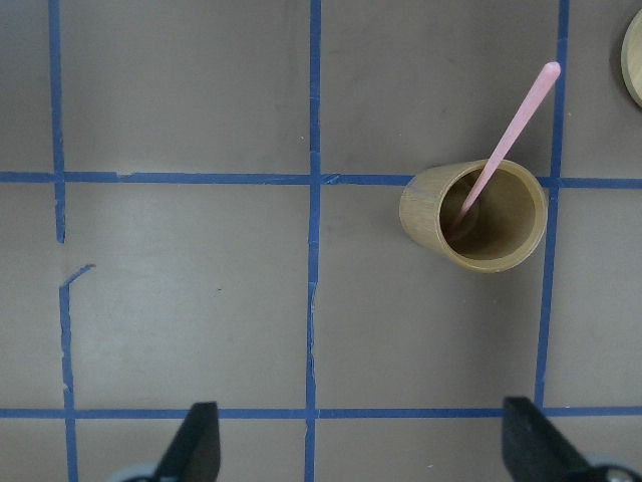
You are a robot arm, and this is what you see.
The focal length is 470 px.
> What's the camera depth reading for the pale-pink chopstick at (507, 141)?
29.8 centimetres
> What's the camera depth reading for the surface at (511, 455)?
13.9 centimetres
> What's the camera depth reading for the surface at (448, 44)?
44.4 centimetres
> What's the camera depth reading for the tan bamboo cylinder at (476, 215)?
44.7 centimetres
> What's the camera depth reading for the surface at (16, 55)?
43.3 centimetres
